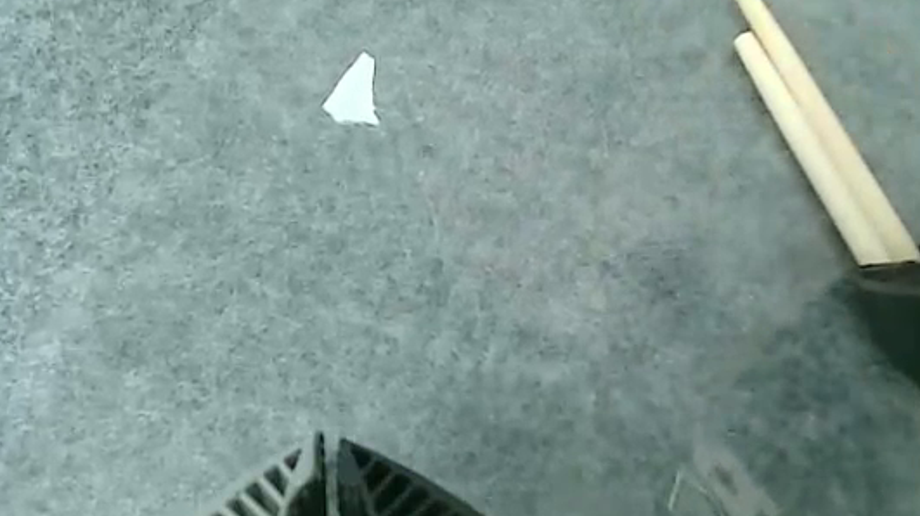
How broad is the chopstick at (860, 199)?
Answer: 1.3 centimetres
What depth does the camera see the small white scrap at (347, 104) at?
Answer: 19.6 centimetres
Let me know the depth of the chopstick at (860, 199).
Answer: 17.9 centimetres
